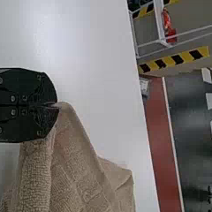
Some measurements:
- pixel x=147, y=125 depth: 2.29 meters
- pixel x=176, y=159 camera depth: 2.92 meters
- viewer distance to pixel x=157, y=128: 2.51 meters
- pixel x=143, y=125 camera depth: 0.49 meters
- pixel x=166, y=78/pixel x=159, y=156 farther from lens: pixel x=166, y=78
- dist pixel x=147, y=125 to pixel x=176, y=159: 1.06 meters
- true distance pixel x=166, y=78 to pixel x=159, y=156: 1.34 meters
- point-to-point distance pixel x=162, y=101–pixel x=143, y=125: 2.41 meters
